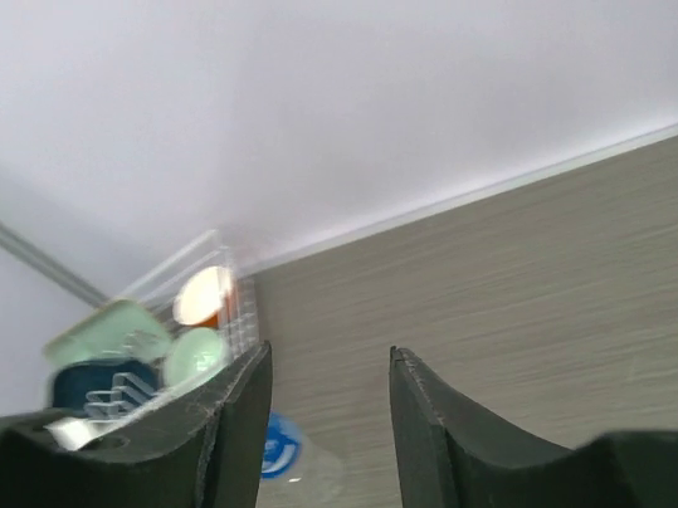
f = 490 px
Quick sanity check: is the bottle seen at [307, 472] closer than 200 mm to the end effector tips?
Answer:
no
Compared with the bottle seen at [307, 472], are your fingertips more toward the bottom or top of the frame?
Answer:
top
